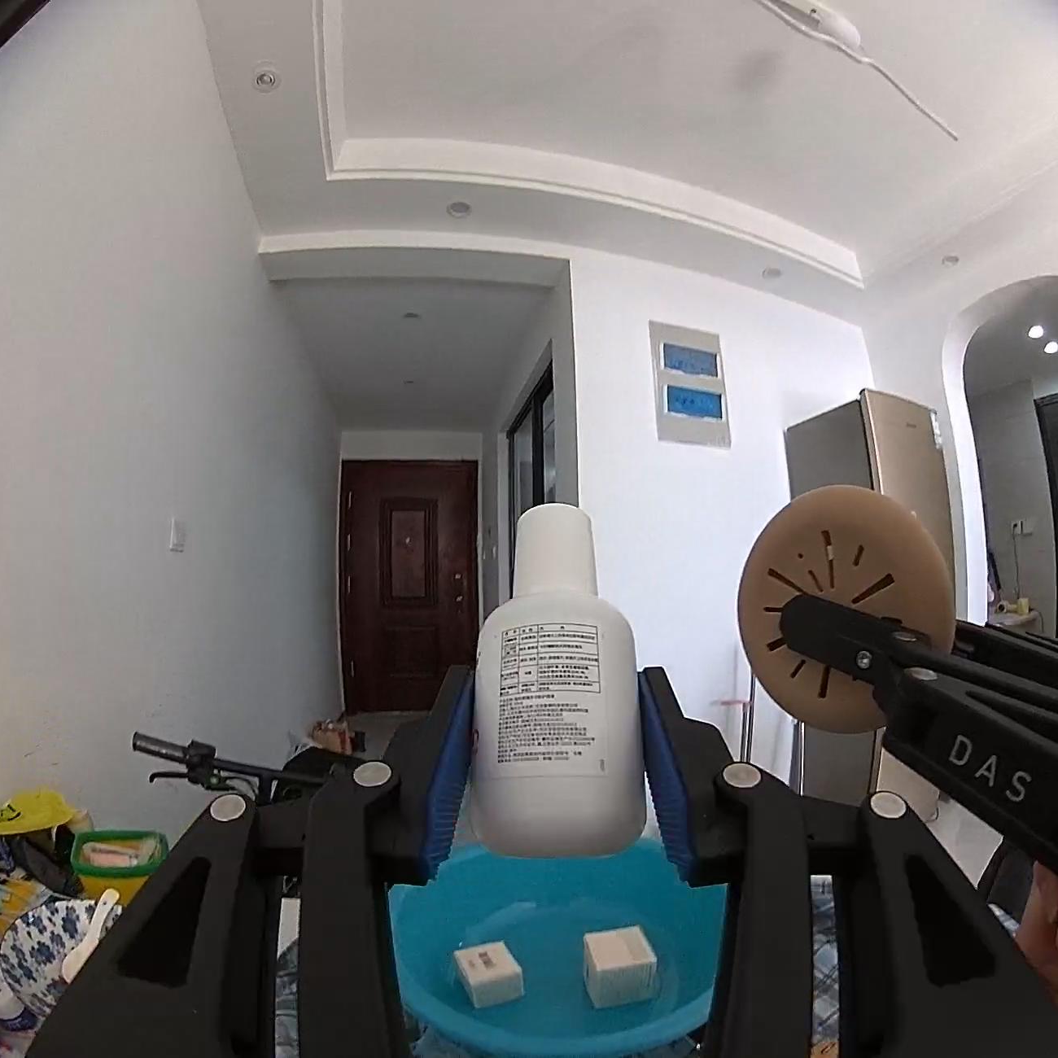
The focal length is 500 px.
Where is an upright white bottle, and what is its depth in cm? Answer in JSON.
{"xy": [555, 733], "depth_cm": 9.2}
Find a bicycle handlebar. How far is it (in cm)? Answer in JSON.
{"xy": [199, 762], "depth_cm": 62.4}
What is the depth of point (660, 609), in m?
1.826
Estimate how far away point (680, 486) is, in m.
1.920
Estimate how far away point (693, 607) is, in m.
1.857
